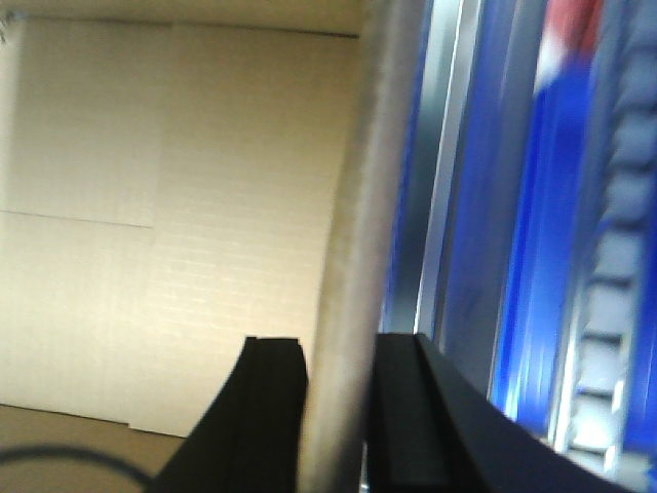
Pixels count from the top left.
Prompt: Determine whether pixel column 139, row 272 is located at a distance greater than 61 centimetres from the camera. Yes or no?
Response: No

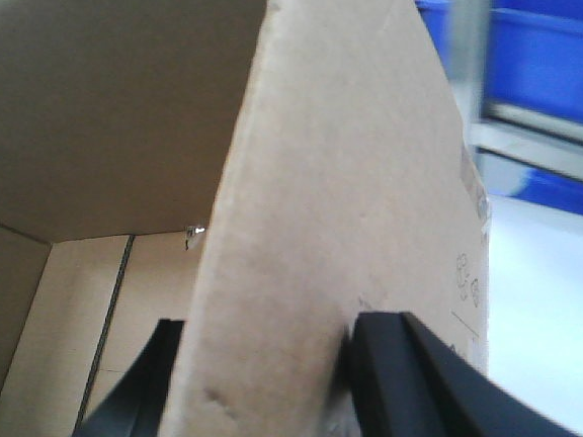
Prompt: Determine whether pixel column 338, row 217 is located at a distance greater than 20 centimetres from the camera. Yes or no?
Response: No

